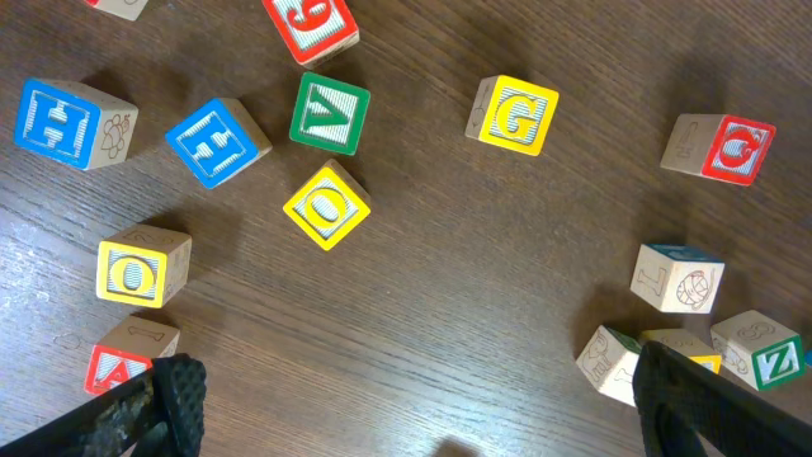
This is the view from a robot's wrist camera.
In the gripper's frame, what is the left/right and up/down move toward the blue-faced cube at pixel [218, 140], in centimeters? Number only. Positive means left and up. (8.2, 2.8)
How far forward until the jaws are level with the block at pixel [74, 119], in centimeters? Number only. 10.4
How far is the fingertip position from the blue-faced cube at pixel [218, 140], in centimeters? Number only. 13.9
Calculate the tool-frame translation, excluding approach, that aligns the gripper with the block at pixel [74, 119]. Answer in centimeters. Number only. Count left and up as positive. (14.0, 3.8)
